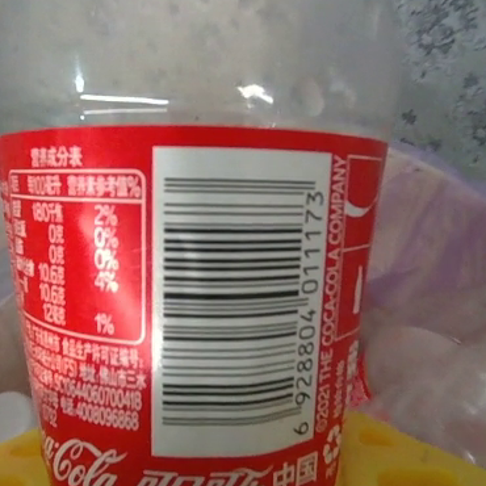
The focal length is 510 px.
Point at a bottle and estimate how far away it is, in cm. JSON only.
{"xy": [196, 89], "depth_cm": 5.6}
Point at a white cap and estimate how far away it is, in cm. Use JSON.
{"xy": [3, 418], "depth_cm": 22.5}
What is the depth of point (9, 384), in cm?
24.9
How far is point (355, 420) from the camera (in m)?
0.087
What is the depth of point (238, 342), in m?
0.056
